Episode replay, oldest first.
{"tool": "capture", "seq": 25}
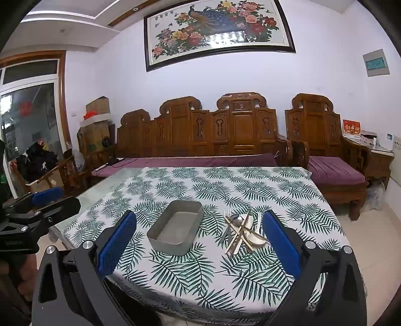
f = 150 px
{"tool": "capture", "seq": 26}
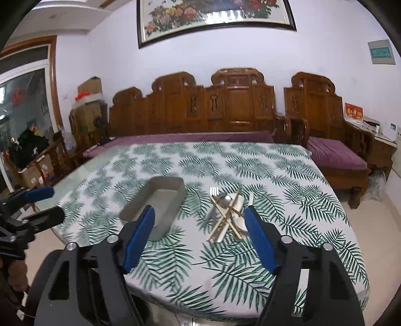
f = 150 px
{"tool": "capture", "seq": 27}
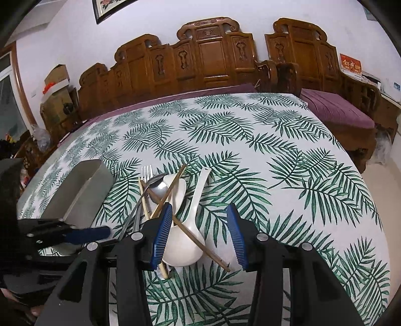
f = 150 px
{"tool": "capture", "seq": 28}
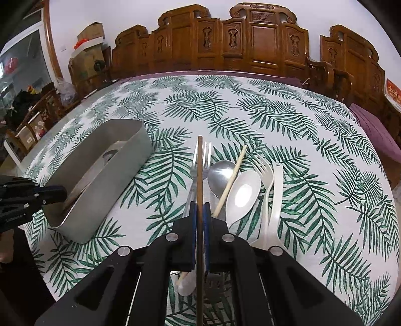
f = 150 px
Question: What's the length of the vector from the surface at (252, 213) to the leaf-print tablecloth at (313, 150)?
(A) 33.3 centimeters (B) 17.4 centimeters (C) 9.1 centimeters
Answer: B

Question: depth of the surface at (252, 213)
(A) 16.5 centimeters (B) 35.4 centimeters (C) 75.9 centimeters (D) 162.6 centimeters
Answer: A

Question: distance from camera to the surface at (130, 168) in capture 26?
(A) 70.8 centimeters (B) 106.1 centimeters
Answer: A

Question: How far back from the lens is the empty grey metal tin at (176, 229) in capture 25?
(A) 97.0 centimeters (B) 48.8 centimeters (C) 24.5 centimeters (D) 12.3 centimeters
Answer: B

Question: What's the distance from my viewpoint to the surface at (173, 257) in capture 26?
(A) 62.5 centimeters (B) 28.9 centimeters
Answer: B

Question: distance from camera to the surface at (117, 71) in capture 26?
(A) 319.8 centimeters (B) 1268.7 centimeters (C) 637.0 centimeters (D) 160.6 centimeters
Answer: D

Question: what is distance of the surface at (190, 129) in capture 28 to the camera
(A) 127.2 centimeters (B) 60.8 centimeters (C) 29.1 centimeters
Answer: C

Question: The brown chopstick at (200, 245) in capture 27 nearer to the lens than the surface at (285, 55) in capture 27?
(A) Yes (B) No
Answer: A

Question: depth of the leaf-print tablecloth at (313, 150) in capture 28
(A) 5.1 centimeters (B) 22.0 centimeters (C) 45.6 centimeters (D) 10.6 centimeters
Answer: B

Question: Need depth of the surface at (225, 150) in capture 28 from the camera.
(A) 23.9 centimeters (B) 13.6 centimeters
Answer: A

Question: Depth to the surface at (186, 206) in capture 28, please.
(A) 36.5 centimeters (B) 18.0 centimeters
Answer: B

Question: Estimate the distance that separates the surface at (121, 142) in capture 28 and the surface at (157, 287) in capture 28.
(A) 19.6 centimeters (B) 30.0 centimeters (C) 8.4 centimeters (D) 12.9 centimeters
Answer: B

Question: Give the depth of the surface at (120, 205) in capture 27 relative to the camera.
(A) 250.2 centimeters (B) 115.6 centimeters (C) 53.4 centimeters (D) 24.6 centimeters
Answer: D

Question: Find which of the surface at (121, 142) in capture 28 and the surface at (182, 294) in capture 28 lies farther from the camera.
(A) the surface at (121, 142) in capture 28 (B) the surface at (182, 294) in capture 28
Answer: A

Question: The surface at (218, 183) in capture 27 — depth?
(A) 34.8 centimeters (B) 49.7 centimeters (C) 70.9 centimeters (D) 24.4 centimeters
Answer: D

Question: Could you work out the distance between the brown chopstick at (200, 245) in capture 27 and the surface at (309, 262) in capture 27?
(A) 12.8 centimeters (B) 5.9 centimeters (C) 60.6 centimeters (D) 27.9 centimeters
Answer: A

